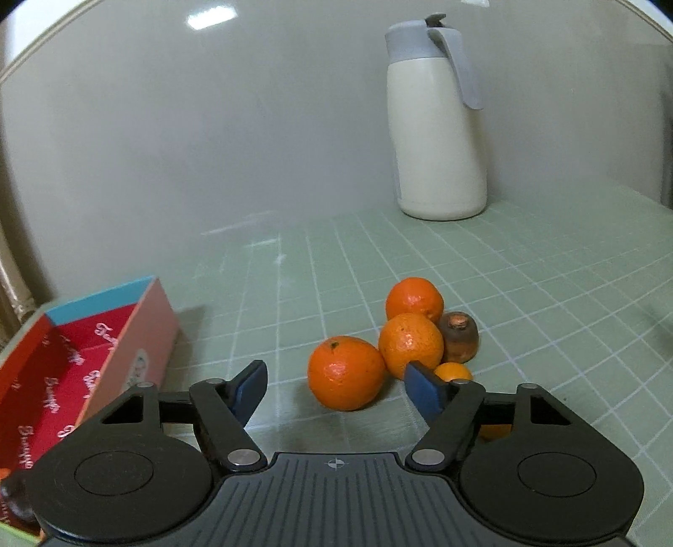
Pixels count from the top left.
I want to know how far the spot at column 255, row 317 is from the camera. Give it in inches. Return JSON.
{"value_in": 10.5}

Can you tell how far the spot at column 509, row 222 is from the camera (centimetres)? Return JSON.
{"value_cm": 34.2}

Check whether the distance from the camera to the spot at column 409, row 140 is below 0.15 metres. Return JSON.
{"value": false}

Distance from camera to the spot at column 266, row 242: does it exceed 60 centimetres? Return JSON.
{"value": false}

